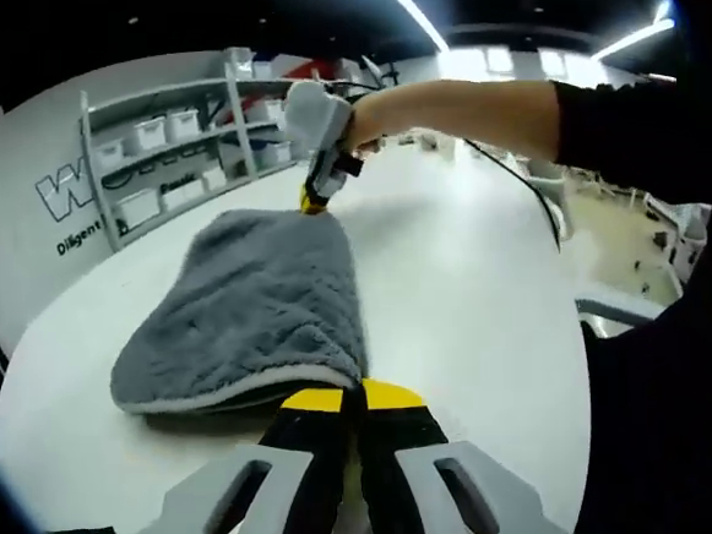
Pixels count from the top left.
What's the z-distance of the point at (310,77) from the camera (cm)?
382.3 cm

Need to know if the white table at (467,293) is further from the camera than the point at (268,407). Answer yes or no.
yes

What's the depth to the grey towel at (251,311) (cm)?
15.9 cm

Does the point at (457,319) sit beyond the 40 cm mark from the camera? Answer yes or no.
no

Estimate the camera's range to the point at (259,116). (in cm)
254.3 cm

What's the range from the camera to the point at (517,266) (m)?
0.195 m

